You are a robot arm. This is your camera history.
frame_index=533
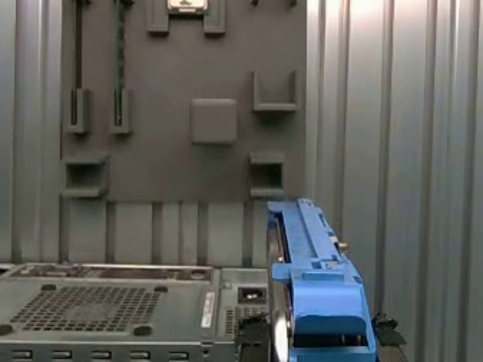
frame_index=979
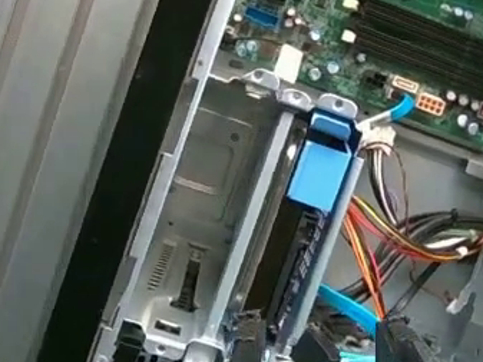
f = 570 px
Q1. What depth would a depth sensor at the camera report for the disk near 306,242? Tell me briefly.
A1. I'd say 25.2 cm.

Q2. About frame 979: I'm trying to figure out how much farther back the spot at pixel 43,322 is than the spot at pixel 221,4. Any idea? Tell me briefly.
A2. 19.2 cm.

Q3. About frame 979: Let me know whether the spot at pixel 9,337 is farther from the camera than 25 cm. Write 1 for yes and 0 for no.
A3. 1

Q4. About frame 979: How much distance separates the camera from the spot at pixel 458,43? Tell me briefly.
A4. 36.7 cm or so.

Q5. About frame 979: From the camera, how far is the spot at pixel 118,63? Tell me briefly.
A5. It's roughly 38.7 cm from the lens.

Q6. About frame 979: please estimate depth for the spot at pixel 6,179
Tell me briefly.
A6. About 39.9 cm from the camera.

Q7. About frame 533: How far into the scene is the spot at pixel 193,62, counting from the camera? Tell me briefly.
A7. Around 48.3 cm.

